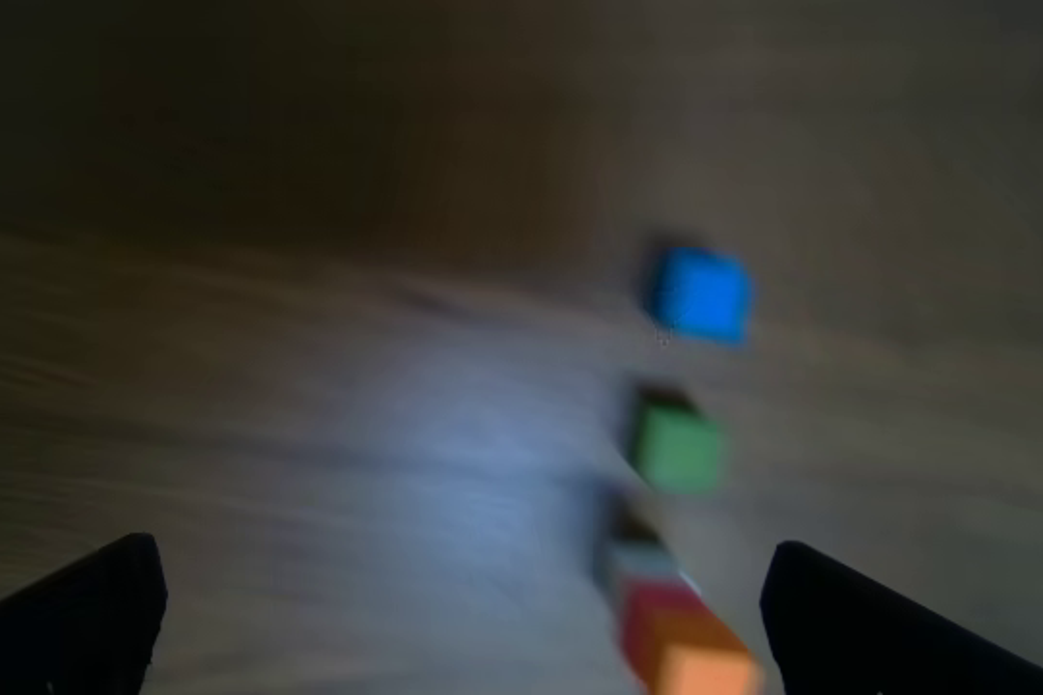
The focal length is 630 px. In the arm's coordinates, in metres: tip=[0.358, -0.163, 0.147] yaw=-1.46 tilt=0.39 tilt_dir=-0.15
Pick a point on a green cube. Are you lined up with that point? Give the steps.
Green cube: pixel (676, 452)
Spot straight below the gripper: (442, 402)
Offset right in the picture ≈ 0.086 m
Offset up in the picture ≈ -0.014 m
Picture right, in the arm's axes = (cos(yaw), sin(yaw)) = (cos(-1.46), sin(-1.46)) = (0.111, -0.994)
Picture up, in the arm's axes = (-sin(yaw), cos(yaw)) = (0.994, 0.111)
Move = offset right × picture right + offset up × picture up = 0.086 × (0.111, -0.994) + (-0.014) × (0.994, 0.111) = (-0.004, -0.087) m
Goal = tip + move = (0.358, -0.163) + (-0.004, -0.087) = (0.354, -0.250) m
Length of the move = √((-0.004)² + (-0.087)²) = 0.087 m
Lined up (within 0.02 m)? 0.087 ≥ 0.02, so no
